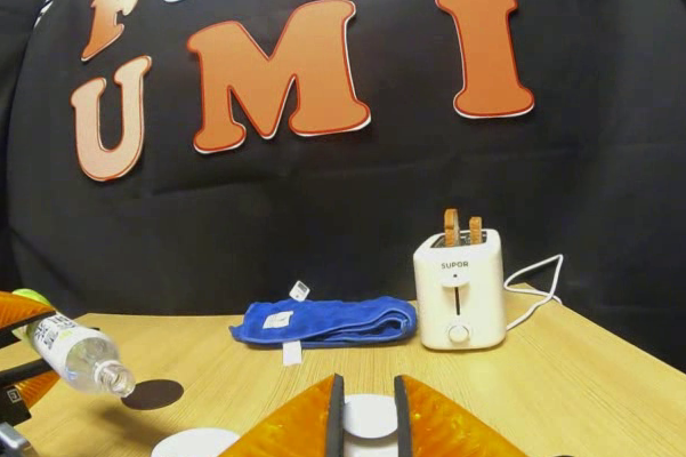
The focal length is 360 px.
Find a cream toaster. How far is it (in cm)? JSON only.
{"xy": [460, 289], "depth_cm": 42.1}
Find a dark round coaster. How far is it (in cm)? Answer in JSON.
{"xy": [153, 393], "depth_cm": 36.7}
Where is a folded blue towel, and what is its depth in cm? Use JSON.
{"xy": [327, 320], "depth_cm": 55.4}
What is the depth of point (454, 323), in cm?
42.5
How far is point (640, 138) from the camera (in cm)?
48.8
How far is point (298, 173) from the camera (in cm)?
64.2
